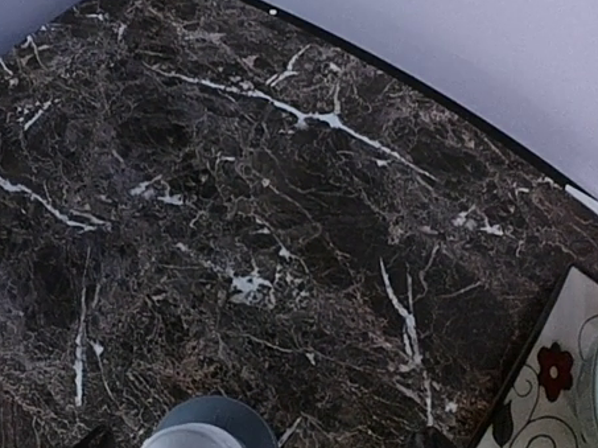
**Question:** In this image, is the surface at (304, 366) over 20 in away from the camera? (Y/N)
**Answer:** N

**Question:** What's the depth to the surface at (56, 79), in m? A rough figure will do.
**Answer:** Depth: 0.39 m.

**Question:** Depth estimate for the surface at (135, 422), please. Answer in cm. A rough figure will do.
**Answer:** Roughly 25 cm.

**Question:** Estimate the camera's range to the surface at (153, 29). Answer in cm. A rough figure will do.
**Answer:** Maybe 43 cm.

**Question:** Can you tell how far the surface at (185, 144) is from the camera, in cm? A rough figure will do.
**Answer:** 36 cm.

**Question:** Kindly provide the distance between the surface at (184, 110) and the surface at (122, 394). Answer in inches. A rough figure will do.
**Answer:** Around 9 in, point to point.

